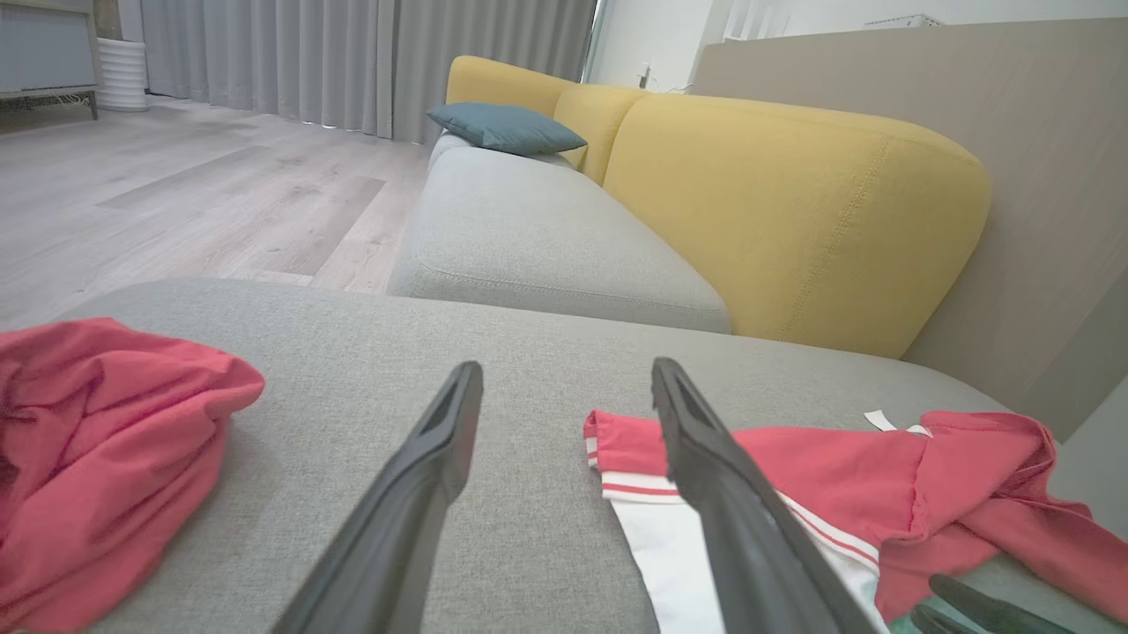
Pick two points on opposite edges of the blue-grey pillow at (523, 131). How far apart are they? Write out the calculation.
Real size ~ 65.0 cm
Edges: (426, 112), (586, 144)
Size in the image = sqrt((586 - 426)**2 + (144 - 112)**2) = 163 px
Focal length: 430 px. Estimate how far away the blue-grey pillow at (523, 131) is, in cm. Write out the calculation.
Distance = focal length * real size / size in the image = 430 * 65.0 / 163 = 171.5 cm
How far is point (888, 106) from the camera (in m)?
0.882
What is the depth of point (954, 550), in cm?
26.0
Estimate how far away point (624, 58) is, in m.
2.464
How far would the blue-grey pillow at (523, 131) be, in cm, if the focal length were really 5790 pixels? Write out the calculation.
Distance = focal length * real size / size in the image = 5790 * 65.0 / 163 = 2308.9 cm
